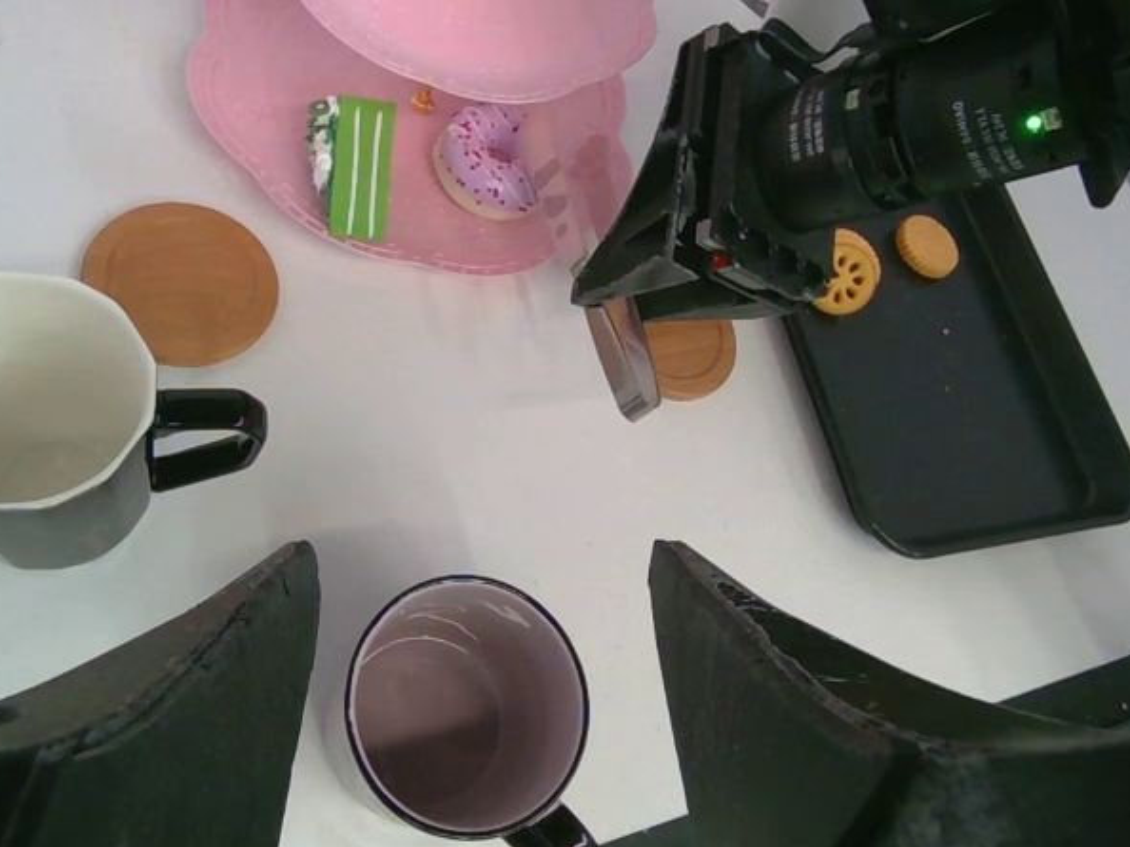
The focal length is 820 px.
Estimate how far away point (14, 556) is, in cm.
28.9
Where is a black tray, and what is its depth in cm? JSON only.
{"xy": [973, 433], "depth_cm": 53.1}
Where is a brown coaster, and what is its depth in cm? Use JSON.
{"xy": [177, 261], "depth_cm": 39.8}
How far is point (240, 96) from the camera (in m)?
0.436
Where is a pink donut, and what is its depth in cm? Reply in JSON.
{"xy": [486, 181], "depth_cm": 44.3}
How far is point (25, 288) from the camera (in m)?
0.266
